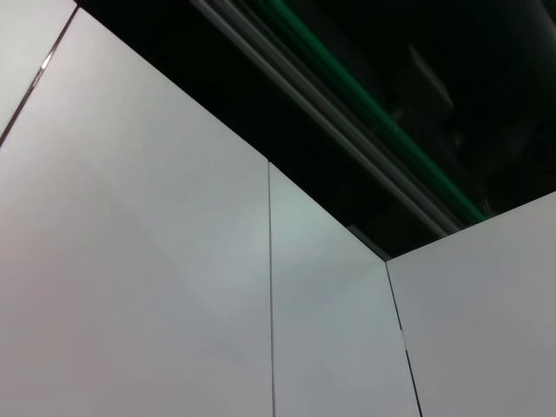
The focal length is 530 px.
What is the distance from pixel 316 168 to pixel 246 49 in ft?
3.06

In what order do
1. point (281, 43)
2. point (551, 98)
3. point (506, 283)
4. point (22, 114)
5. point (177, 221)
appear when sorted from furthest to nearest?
point (551, 98) → point (281, 43) → point (506, 283) → point (177, 221) → point (22, 114)

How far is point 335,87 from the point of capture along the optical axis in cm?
287.3

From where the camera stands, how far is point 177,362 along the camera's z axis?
0.58 m

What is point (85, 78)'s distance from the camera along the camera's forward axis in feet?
2.42

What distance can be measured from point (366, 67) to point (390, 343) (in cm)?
210.7

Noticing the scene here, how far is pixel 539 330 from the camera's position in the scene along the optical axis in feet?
3.16

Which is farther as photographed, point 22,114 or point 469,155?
point 469,155

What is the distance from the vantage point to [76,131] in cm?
66.2

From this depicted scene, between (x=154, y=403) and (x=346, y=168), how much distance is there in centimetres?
279.5

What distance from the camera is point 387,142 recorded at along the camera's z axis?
3211 mm

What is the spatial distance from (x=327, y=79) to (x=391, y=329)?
6.427ft

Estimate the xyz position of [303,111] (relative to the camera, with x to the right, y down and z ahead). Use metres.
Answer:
(0.170, -0.540, 2.871)

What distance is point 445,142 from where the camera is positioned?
3.33m

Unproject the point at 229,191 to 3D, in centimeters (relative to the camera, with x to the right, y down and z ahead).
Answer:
(-7.1, -3.2, 87.7)

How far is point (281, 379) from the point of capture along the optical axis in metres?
0.71

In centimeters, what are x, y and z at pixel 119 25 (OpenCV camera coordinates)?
(-71.0, -86.3, 248.2)

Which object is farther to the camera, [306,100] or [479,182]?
[479,182]

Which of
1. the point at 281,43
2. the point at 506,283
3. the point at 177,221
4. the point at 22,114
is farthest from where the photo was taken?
the point at 281,43

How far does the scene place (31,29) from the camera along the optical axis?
2.317 feet

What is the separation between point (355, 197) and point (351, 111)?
0.68 meters

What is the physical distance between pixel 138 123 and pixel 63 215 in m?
0.24

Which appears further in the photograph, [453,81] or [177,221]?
[453,81]
